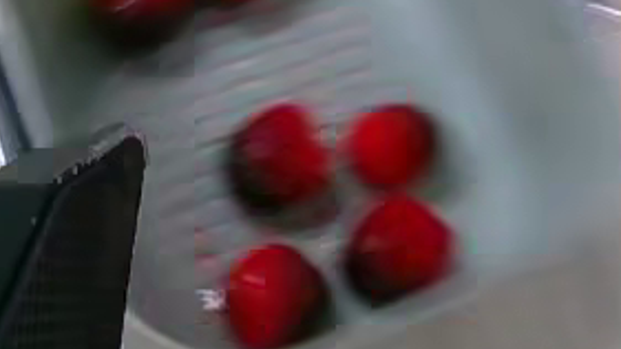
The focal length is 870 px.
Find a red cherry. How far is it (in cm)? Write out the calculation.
Pixel: (275, 286)
Edges: (226, 298), (328, 298)
Span in the image = 328 - 226 = 102 px
Physical span ~ 2.5 cm
Distance = focal length * physical span / span in the image = 870 * 2.5 / 102 = 21.3 cm
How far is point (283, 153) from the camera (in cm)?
22.5
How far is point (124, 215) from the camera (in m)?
0.091
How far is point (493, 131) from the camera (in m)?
0.257
